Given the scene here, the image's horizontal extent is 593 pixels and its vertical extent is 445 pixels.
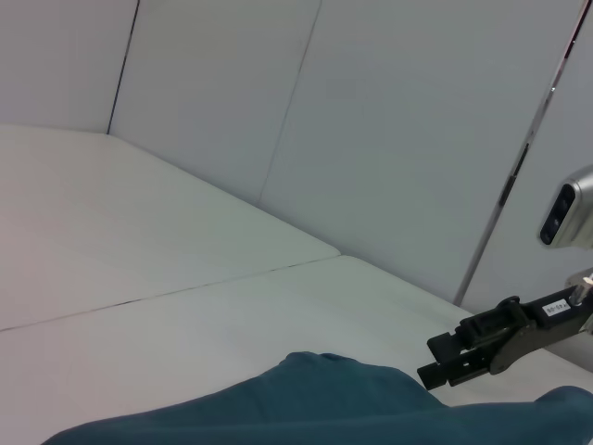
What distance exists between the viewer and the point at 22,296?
0.468 m

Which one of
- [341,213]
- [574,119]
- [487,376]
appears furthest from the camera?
[341,213]

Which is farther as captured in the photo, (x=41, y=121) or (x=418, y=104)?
(x=41, y=121)

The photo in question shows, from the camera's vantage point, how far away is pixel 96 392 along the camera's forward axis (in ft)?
1.252

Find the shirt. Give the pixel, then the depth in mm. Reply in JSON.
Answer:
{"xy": [371, 408], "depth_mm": 457}

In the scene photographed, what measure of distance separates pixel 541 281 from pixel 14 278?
641 millimetres

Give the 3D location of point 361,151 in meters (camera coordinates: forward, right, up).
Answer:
(0.882, 0.111, 0.117)

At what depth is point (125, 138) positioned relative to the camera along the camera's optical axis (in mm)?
1142

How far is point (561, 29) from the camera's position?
0.728 metres

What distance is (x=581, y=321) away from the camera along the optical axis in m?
0.469

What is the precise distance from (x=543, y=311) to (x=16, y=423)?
0.390 meters

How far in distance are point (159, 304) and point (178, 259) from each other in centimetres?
12.8

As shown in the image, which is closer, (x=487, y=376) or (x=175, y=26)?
(x=487, y=376)

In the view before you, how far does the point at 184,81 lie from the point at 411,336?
0.653 meters

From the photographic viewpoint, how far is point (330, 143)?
909 millimetres

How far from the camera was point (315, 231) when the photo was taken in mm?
937

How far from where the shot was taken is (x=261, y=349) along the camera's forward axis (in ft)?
1.676

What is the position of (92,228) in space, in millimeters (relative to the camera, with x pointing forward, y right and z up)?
(655, -229, -3)
